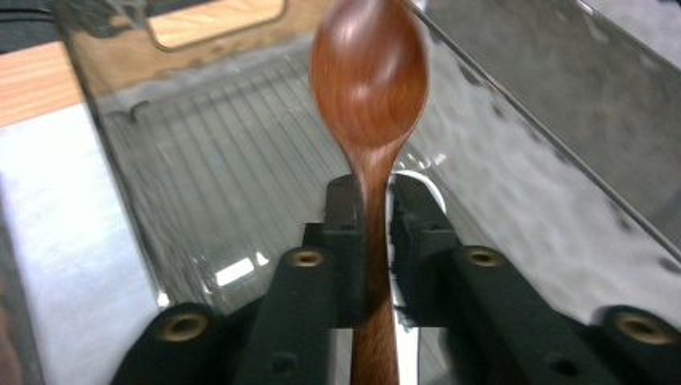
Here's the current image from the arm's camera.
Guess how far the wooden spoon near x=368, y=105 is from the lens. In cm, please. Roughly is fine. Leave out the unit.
10

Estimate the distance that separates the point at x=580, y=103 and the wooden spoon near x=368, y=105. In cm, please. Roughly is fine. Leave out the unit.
18

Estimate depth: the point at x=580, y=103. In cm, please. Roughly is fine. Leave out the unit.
21

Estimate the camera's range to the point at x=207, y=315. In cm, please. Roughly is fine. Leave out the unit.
6

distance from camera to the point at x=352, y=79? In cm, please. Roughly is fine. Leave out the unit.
10

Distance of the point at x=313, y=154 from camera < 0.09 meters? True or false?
false

